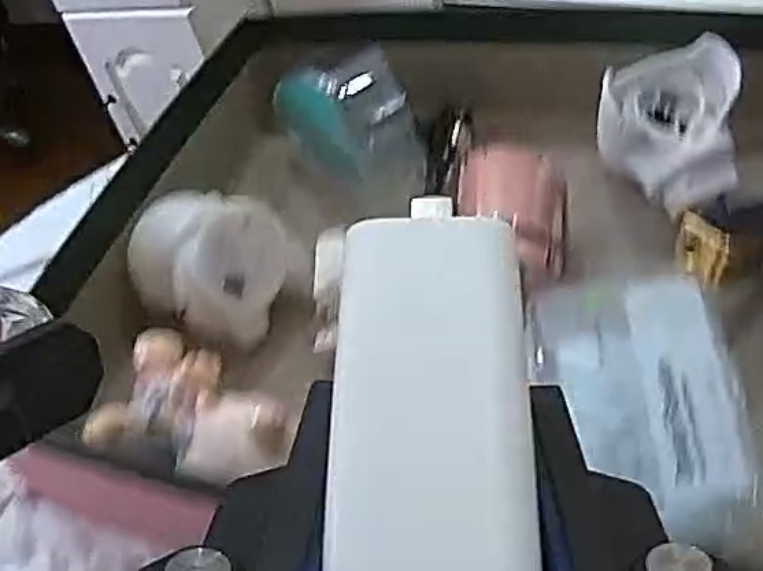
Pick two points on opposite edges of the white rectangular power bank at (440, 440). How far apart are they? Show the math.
Actual size ≈ 2.3 cm
Edges: (329, 440), (532, 440)
Size in pixels = 532 − 329 = 203 px
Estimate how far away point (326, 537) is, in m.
0.086
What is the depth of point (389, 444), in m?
0.093
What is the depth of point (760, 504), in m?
0.193
